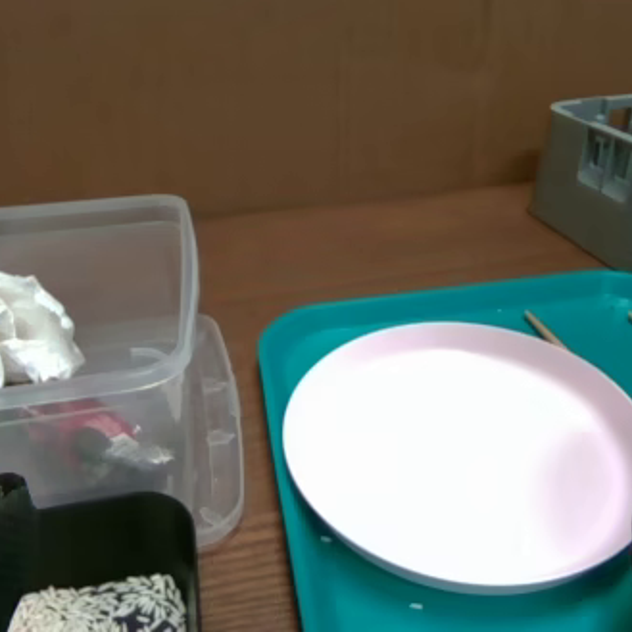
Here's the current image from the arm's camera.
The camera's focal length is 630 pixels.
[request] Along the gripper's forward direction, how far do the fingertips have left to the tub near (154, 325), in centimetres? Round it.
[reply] I'd say 29 cm.
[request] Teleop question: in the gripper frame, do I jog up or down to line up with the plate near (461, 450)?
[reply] You'd move down.
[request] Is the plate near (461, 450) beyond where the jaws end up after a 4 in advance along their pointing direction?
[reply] yep
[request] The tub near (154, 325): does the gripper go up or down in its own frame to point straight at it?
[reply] Go down.
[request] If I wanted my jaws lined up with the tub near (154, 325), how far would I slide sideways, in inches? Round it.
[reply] 5 in left.
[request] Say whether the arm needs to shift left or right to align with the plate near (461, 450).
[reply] Right, judging by the image.
